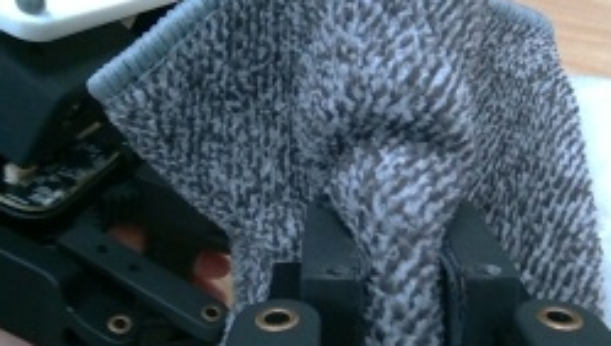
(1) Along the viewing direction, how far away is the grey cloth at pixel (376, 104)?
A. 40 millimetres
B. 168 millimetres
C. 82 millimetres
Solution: C
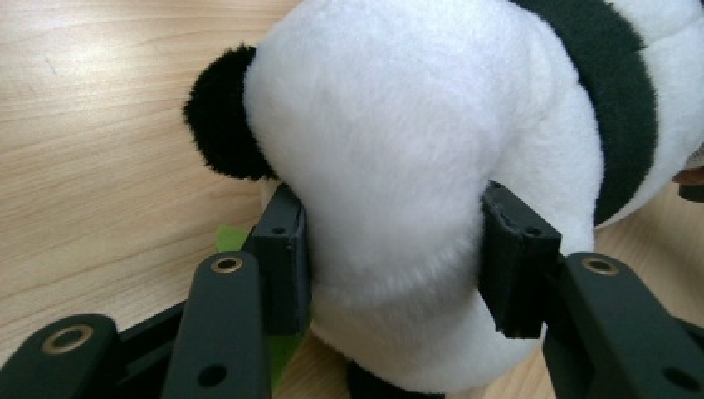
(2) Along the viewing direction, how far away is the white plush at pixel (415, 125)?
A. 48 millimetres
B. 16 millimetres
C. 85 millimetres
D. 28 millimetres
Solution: C
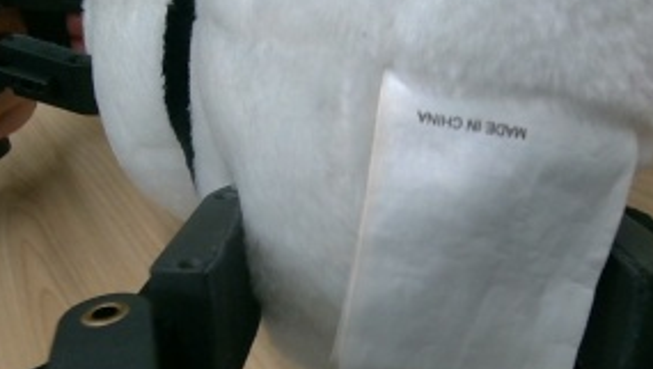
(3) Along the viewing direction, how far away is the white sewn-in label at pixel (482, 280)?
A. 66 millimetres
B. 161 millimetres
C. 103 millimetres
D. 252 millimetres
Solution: A
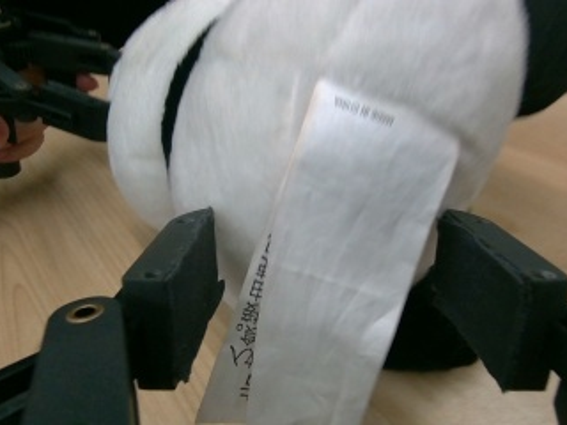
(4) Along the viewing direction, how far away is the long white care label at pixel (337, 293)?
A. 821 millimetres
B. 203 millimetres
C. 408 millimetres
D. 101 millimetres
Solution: D
